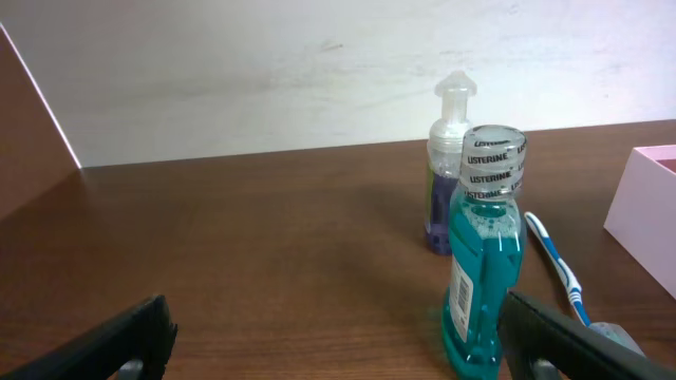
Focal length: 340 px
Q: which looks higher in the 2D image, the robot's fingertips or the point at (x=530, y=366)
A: The robot's fingertips.
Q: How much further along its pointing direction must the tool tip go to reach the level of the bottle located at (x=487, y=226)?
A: 86 mm.
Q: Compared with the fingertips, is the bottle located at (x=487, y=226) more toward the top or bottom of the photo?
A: Top.
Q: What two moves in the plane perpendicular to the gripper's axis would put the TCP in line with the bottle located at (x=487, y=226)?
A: Right: 81 mm and down: 26 mm.
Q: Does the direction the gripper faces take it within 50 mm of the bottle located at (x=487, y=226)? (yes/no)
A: No.
